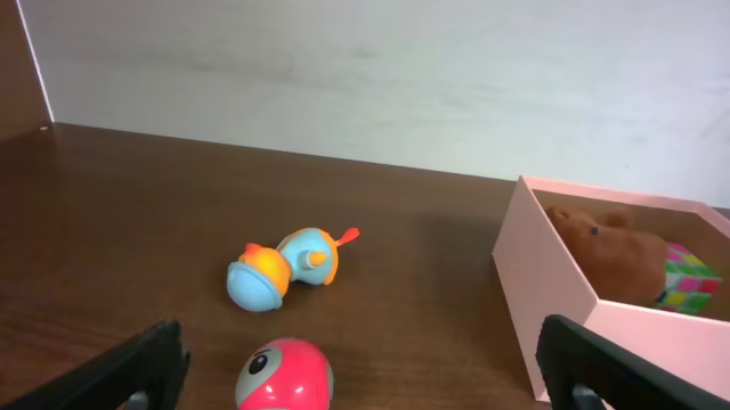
Q: If the brown plush were reflected across the gripper in the camera view, which side of the gripper would it end up on, right or left? Return JSON.
A: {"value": "left"}
Q: Suppose I rotate this shot 90° clockwise to make it portrait. Will the colour cube at 692,280 sit lower or higher in the frame than the blue-and-orange toy? Return JSON.
A: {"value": "lower"}
Q: Looking at the front of a transparency of this image, is the blue-and-orange toy on the right or left of the brown plush? Return JSON.
A: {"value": "left"}
